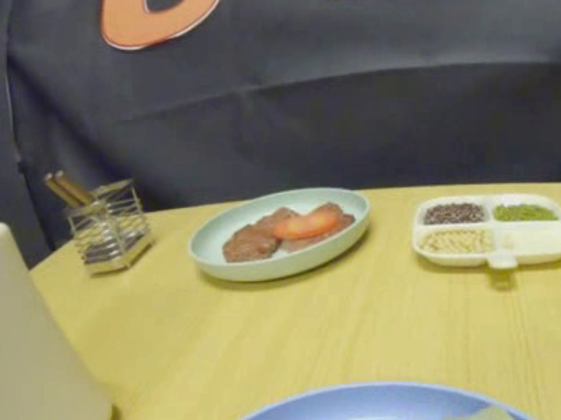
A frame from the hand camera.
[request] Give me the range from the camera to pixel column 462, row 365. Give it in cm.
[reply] ~24.4cm
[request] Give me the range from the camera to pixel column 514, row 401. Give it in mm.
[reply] ~199mm
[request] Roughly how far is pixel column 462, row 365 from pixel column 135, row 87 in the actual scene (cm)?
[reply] ~80.7cm
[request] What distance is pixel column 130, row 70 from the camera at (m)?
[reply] ~0.808m
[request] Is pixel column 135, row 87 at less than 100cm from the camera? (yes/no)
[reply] Yes
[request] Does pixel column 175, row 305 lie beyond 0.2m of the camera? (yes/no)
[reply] Yes
